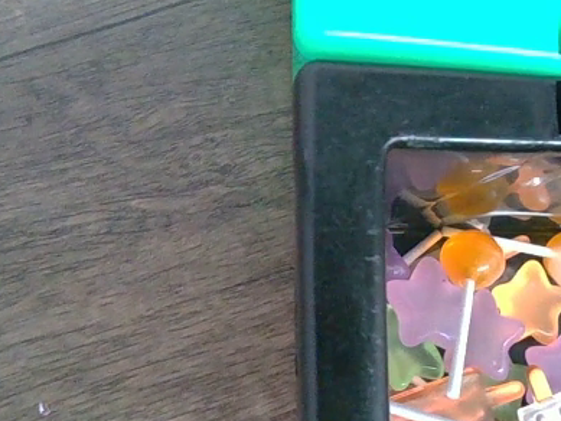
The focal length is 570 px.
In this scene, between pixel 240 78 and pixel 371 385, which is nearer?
pixel 371 385

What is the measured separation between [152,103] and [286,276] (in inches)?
2.07

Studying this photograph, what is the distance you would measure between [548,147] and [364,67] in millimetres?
25

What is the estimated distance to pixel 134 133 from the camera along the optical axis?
0.14 m

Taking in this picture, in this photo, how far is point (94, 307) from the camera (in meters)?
0.13

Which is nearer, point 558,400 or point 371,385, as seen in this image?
point 371,385

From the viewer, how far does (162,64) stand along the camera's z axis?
0.470 ft

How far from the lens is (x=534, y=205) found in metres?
0.11

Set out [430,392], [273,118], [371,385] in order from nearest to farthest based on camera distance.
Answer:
1. [371,385]
2. [430,392]
3. [273,118]

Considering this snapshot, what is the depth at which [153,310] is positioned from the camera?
0.442 feet

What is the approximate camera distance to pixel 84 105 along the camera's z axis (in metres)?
0.14

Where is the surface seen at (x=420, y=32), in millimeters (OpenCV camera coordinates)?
(16, -21, 65)

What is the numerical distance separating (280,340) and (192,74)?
0.07m

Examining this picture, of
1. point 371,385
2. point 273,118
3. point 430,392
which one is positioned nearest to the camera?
point 371,385

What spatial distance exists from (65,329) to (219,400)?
0.127 feet

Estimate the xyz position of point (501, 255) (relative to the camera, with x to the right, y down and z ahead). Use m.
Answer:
(0.052, 0.011, 0.127)

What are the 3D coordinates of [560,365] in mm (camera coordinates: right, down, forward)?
(70, 39, 131)

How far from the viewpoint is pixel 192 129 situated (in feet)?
0.47

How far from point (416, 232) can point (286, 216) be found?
1.26 inches

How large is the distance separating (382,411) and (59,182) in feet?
0.33

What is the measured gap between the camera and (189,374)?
5.26 inches

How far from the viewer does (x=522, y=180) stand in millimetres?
85
